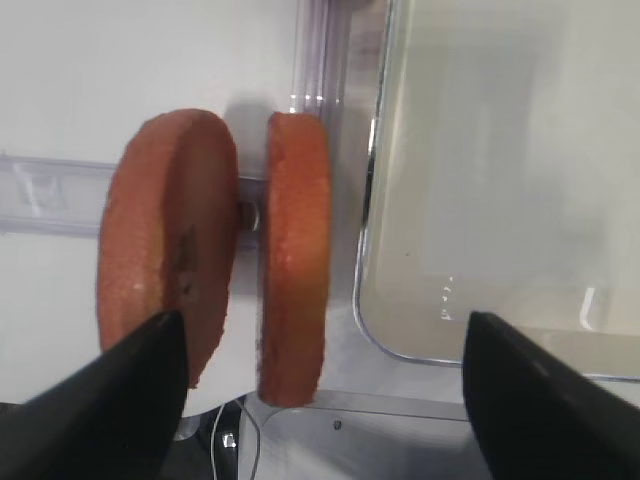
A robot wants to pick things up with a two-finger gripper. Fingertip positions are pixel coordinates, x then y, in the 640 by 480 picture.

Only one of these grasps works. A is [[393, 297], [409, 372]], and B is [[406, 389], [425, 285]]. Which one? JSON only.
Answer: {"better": "B", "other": "blocked"}

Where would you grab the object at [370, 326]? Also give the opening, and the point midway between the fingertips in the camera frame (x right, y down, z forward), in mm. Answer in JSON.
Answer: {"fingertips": [[380, 361], [411, 303]], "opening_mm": 33, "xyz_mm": [35, 53, 226]}

